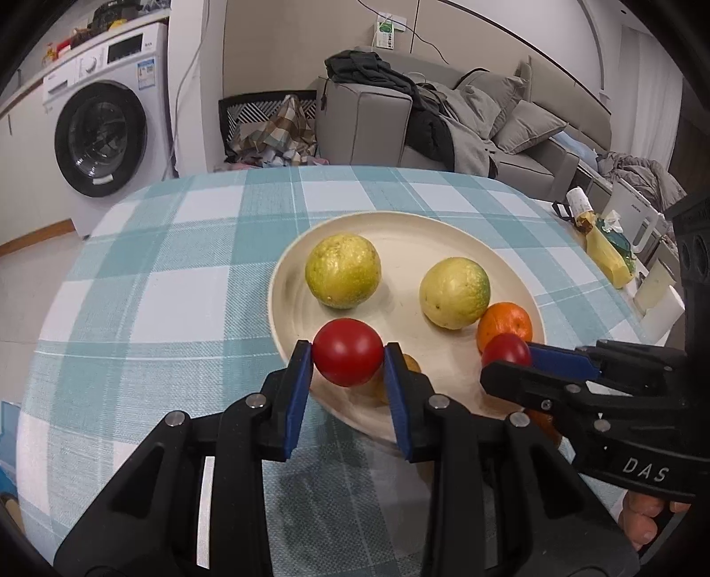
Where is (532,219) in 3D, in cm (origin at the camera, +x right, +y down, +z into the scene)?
(29.2, -9.2, 35.1)

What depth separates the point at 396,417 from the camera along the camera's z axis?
8.5 centimetres

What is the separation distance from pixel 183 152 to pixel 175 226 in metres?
0.850

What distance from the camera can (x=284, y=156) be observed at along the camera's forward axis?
122.7 cm

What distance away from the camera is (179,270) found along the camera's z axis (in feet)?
0.660

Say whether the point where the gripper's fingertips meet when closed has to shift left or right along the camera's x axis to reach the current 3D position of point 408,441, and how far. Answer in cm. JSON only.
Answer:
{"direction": "right", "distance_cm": 1.8}

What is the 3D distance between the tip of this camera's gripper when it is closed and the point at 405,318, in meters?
0.071

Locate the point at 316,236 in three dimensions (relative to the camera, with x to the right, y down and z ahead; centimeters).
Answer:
(-2.3, -3.3, 21.1)

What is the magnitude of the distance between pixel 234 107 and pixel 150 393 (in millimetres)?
1450

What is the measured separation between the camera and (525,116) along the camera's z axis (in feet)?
3.253

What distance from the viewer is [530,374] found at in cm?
9.8

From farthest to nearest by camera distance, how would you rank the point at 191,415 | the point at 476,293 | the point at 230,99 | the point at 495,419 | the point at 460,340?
the point at 230,99 → the point at 460,340 → the point at 476,293 → the point at 191,415 → the point at 495,419

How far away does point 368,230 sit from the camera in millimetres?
239

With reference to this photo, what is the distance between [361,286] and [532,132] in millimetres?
1471

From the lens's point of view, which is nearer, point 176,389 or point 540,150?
point 176,389

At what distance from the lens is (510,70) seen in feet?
3.958

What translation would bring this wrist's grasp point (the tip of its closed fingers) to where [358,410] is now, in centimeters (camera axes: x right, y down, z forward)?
(0.7, 3.5, 0.1)

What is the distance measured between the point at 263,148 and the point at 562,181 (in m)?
1.638

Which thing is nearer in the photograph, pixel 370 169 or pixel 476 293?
pixel 476 293

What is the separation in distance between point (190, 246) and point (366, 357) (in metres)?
0.201

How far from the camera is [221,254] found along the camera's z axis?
0.721ft

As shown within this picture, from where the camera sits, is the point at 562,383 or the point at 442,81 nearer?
the point at 562,383

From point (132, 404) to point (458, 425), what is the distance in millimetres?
176

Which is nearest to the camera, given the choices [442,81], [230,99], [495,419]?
[495,419]

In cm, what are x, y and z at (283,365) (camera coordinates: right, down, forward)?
(-3.8, 5.3, 15.7)

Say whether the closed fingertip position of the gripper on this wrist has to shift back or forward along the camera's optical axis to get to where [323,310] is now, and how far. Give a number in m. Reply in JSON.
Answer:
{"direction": "forward", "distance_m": 0.054}

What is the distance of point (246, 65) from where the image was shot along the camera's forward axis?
101.2cm
